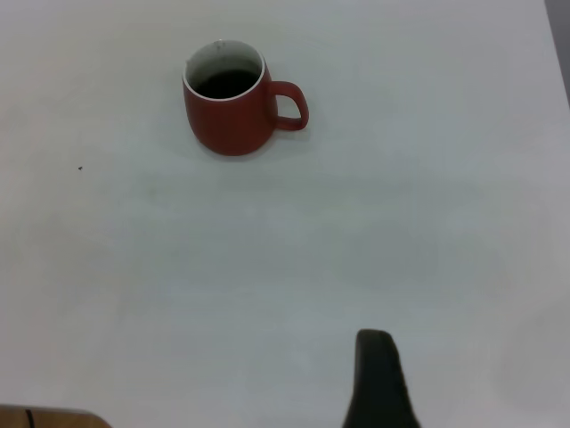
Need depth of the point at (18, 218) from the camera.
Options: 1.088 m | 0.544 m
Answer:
0.544 m
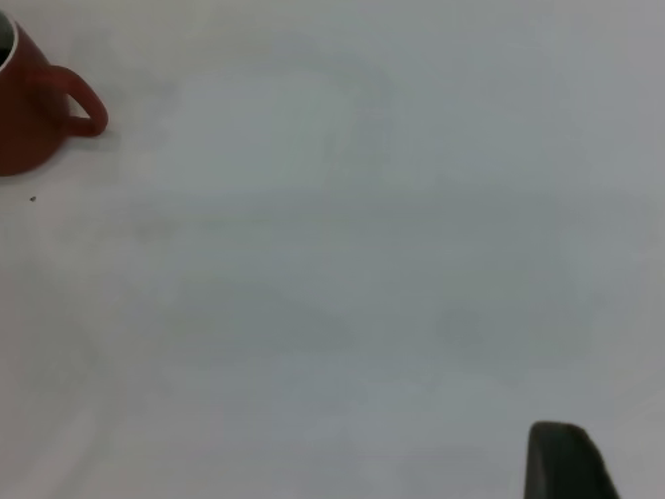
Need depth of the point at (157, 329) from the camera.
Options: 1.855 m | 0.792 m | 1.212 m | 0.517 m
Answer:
0.517 m
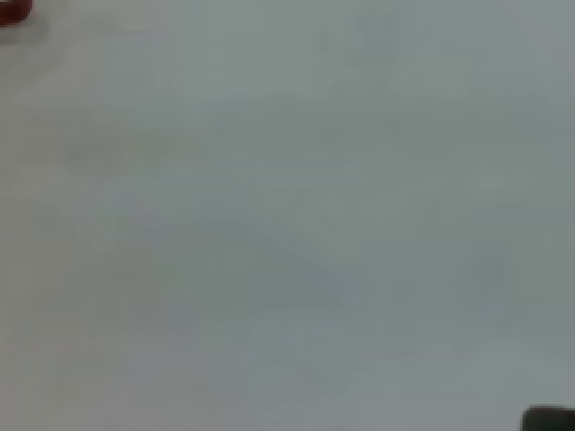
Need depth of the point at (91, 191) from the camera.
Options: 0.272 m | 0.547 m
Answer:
0.547 m
